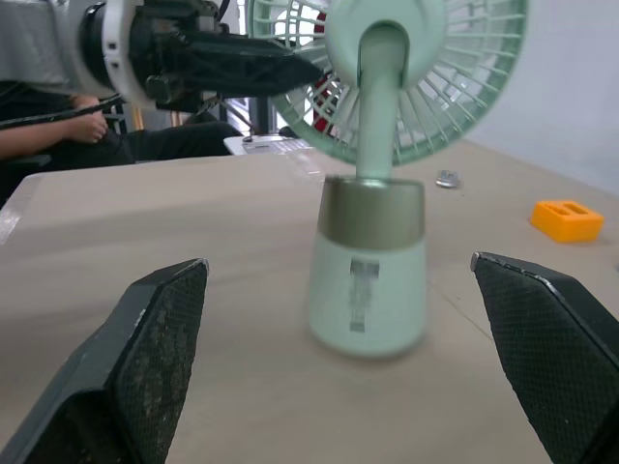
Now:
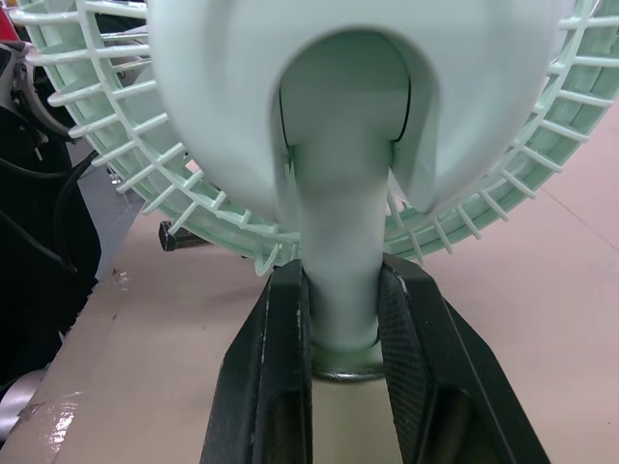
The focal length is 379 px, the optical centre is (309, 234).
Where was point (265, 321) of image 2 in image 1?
on the gripper
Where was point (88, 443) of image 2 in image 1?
out of view
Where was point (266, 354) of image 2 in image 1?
on the gripper
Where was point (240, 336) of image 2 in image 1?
on the gripper
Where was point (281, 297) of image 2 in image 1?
on the gripper
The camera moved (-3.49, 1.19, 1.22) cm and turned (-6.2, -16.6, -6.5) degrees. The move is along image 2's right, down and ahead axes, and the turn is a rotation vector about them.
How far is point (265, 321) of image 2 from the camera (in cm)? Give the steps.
In image 1: it moves with the camera, so can't triangulate
Depth ≈ 6.8 cm
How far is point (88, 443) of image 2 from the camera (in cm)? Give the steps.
In image 1: out of view, so can't triangulate
Depth ≈ 17.9 cm
